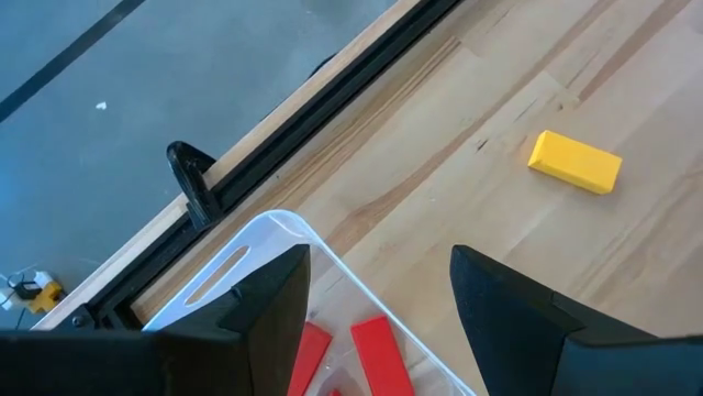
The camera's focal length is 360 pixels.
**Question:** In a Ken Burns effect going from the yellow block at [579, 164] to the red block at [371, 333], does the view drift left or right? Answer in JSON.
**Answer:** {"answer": "left"}

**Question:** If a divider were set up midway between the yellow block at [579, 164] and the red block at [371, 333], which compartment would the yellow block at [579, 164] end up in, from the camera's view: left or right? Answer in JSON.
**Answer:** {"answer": "right"}

